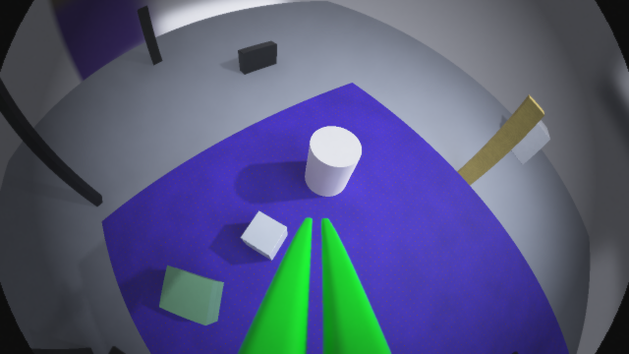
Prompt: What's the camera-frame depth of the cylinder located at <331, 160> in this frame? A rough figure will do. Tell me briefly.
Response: Around 0.22 m.

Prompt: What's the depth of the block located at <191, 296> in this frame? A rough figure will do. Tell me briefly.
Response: Around 0.16 m.

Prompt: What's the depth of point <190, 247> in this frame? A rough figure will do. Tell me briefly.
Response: Around 0.22 m.

